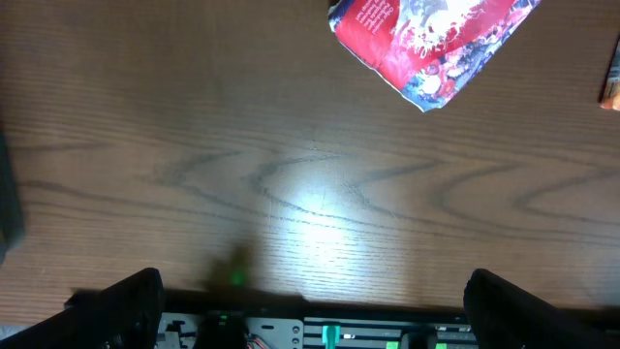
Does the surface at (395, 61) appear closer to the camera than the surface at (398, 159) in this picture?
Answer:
yes
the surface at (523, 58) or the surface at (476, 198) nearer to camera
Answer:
the surface at (523, 58)
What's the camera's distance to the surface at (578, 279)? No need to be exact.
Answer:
39 cm
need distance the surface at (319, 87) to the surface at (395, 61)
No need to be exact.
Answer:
9 cm
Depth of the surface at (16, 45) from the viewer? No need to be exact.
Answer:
31 cm
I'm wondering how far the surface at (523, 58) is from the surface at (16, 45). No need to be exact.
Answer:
50 cm
